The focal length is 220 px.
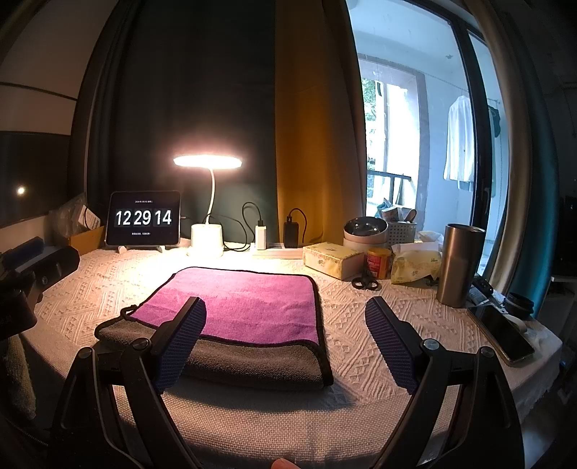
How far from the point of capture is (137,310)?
0.286m

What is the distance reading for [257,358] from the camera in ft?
0.728

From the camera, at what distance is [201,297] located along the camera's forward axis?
36.1 centimetres

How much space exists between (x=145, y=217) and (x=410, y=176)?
248.9 cm

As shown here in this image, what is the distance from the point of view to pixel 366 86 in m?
2.007

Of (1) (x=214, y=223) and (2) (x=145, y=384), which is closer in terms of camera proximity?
(2) (x=145, y=384)

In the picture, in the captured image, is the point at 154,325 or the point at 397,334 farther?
the point at 154,325

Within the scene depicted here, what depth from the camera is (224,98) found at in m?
0.557

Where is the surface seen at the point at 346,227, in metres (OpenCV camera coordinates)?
(0.165, -0.022, 0.584)

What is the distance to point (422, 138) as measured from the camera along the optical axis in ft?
6.252

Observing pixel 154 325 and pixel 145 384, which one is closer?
pixel 145 384

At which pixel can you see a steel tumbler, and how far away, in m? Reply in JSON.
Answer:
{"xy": [458, 265], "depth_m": 0.307}

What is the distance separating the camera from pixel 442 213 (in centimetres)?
200.5

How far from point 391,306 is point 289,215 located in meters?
0.360

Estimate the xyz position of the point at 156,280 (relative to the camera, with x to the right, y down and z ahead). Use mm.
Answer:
(-273, 94, 408)

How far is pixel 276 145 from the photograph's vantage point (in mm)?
610

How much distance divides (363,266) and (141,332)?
46.9cm

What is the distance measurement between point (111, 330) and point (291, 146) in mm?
609
